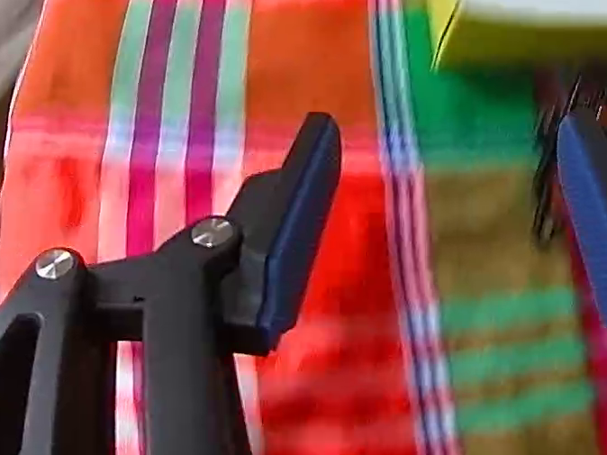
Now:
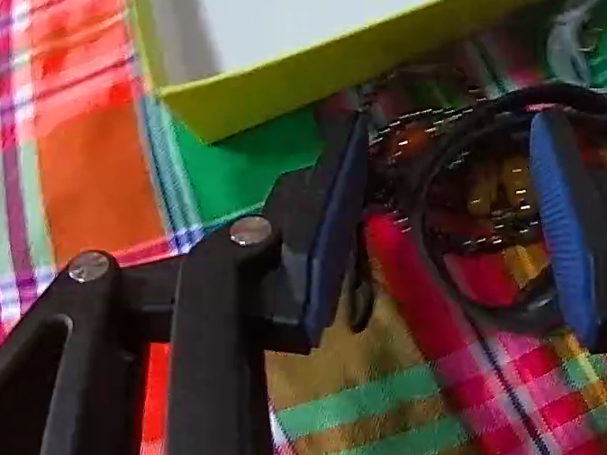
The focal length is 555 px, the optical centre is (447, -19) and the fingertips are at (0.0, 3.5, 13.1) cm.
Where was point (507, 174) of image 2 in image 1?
out of view
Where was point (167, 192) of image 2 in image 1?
[387, 100]
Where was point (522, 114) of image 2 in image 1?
out of view
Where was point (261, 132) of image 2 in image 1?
[490, 75]
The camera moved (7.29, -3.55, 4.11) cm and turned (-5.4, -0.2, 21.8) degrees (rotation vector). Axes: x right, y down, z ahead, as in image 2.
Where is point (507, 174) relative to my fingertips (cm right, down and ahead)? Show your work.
Match in image 1: out of view, so can't triangulate
Depth ≈ 13.3 cm
Right of the camera ≈ 1.5 cm
Down from the camera ≈ 4.8 cm
Offset = (right, down, depth) - fingertips = (1.5, 4.8, 13.3) - (0.0, 3.5, 13.1) = (1.5, 1.3, 0.2) cm
Is that point where the fingertips would close? maybe
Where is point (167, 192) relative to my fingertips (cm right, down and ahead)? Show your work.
Match in image 1: (387, 100)
Lens distortion: too large to triangulate
Depth ≈ 13.4 cm
Right of the camera ≈ -7.9 cm
Down from the camera ≈ 5.9 cm
Offset = (right, down, depth) - fingertips = (-7.9, 5.9, 13.4) - (0.0, 3.5, 13.1) = (-7.9, 2.4, 0.3) cm
Is that point where the fingertips would close? no
